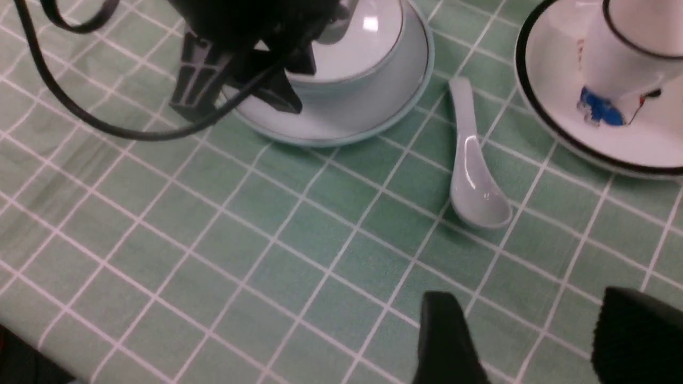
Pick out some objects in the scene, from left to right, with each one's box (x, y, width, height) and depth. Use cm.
white plate: [237, 4, 197, 143], 37.8 cm
white bowl: [288, 0, 122, 92], 36.8 cm
white spoon: [449, 77, 63, 152], 35.1 cm
white plate: [514, 0, 169, 178], 37.0 cm
white mug: [581, 0, 102, 101], 31.3 cm

